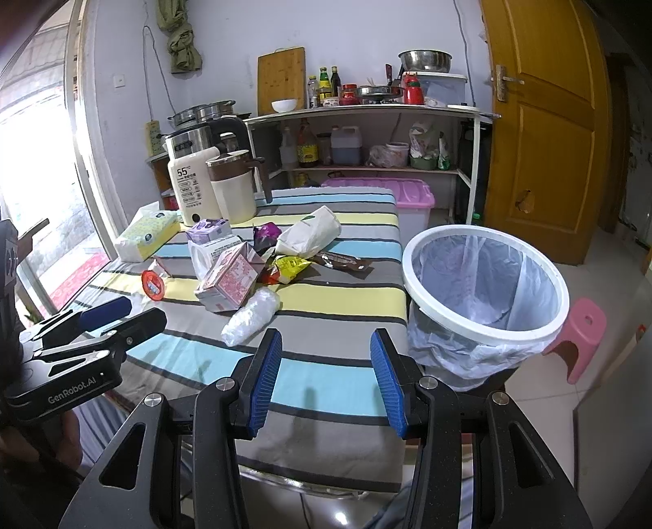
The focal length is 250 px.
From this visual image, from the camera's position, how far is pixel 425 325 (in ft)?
0.838

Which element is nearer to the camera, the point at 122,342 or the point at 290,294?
the point at 122,342

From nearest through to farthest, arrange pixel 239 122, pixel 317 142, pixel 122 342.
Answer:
pixel 122 342 → pixel 239 122 → pixel 317 142

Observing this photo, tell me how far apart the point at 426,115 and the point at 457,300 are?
102.7 centimetres

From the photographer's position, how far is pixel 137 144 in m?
1.036

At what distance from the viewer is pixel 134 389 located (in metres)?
0.181

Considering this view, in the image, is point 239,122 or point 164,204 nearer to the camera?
point 239,122

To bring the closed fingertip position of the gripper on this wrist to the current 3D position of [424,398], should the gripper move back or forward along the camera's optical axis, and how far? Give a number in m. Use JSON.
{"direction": "back", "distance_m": 0.060}

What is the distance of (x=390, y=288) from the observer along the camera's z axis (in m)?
0.276

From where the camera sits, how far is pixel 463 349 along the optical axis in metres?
0.219

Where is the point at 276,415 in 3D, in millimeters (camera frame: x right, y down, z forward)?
(-37, 109, 168)

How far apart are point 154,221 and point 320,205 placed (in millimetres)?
355

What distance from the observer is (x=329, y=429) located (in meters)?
0.156

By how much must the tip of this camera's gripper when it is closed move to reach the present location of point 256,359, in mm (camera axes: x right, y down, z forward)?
(-28, -2, -37)

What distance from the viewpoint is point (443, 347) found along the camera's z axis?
9.18 inches

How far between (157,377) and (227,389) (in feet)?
0.637

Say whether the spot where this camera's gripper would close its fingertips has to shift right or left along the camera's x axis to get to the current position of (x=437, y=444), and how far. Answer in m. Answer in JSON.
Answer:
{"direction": "right", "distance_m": 0.028}

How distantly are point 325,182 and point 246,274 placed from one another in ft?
3.676

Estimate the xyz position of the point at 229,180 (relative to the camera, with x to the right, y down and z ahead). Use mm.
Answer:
(-177, -174, 424)

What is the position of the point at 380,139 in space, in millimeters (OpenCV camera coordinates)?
(323, -774, 1271)

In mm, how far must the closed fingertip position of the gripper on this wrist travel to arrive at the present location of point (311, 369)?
86

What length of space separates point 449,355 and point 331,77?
1.453 meters

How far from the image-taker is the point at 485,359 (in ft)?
0.642

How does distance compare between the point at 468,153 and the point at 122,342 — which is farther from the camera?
the point at 468,153

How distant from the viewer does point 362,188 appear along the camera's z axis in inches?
21.98

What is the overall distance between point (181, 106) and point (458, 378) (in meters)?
2.054

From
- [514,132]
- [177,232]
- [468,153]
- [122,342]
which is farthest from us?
[468,153]
